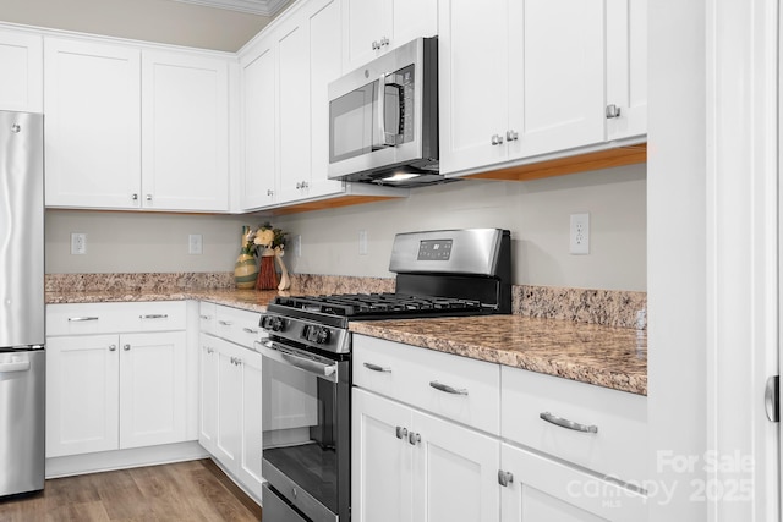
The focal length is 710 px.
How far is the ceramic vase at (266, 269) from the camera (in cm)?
424.2
